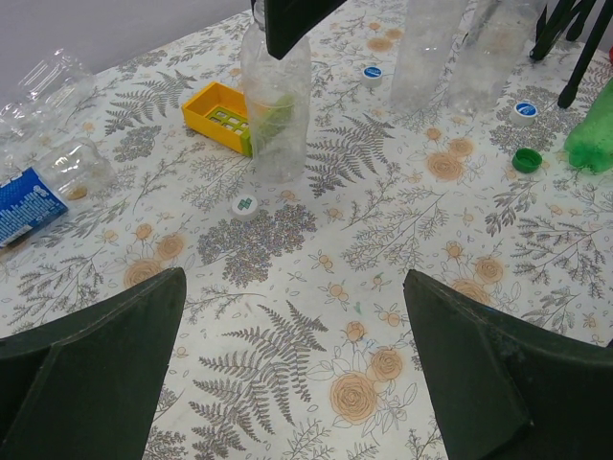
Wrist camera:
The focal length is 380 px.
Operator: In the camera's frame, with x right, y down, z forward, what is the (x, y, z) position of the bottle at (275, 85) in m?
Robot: (-0.021, -0.131, 0.332)
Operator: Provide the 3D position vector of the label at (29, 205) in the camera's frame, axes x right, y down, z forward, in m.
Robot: (-0.278, -0.029, 0.382)
